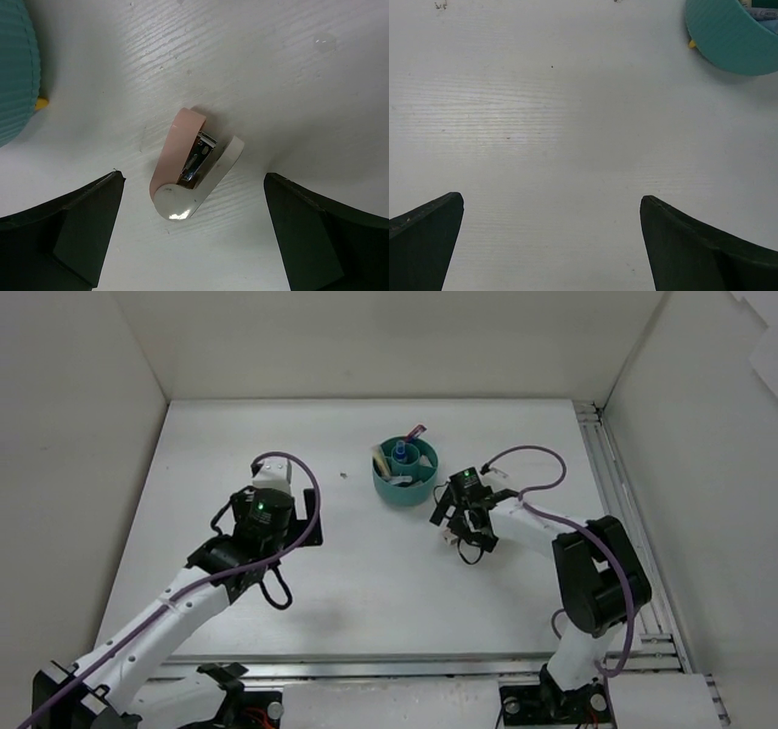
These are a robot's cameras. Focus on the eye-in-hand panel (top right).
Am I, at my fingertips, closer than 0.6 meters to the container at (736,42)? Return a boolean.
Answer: true
